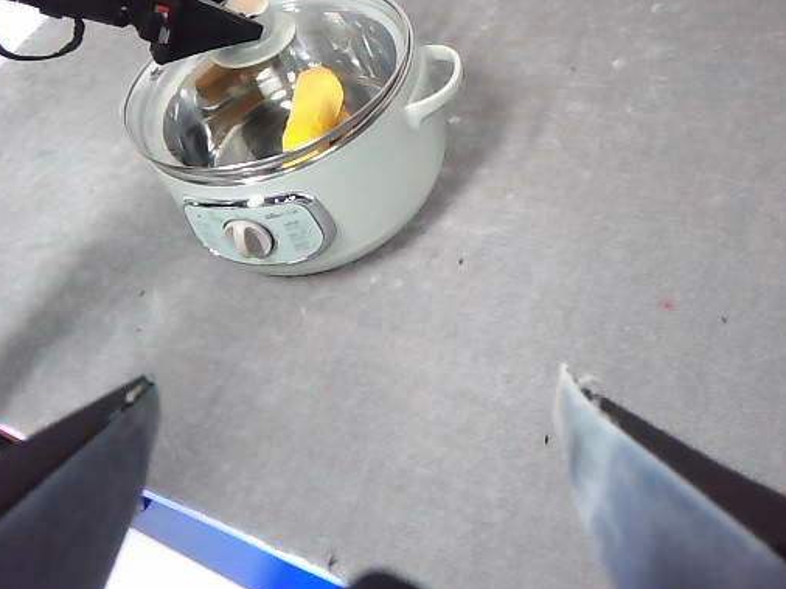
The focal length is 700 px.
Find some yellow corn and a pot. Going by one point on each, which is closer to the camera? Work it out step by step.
Yellow corn: at (313, 106), depth ≈ 60.4 cm
Pot: at (313, 153), depth ≈ 48.6 cm
Compare the depths: 48.6 < 60.4
Closer: pot
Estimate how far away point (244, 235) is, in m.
0.53
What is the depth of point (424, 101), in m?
0.52
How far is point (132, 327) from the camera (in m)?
0.62
